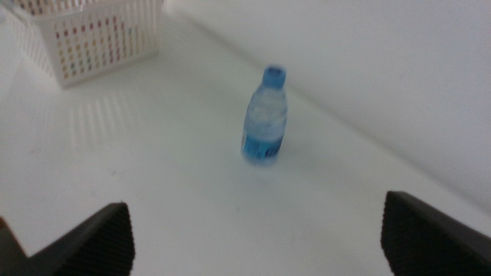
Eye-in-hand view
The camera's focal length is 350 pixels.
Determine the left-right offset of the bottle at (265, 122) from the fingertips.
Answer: Roughly 24mm to the right for the bottle at (265, 122).
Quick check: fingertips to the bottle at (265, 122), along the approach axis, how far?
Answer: 400mm.
